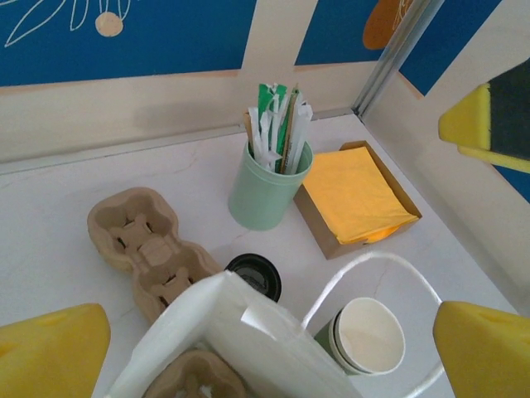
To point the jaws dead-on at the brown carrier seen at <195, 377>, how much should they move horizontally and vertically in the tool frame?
The sideways and vertical offset from the gripper's axis to the brown carrier seen at <195, 377> is 3.6 in to the left and 12.3 in down.
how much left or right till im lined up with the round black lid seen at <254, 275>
The left/right displacement of the round black lid seen at <254, 275> relative to the tool tip is 0.8 in to the left.
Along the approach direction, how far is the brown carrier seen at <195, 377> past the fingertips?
The forward distance from the fingertips along the approach axis to the brown carrier seen at <195, 377> is 8.0 in.
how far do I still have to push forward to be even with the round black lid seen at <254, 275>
Looking down the gripper's axis, the fingertips are behind the round black lid seen at <254, 275> by 12.9 in.
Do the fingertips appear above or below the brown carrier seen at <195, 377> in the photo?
The fingertips appear above the brown carrier seen at <195, 377> in the photo.
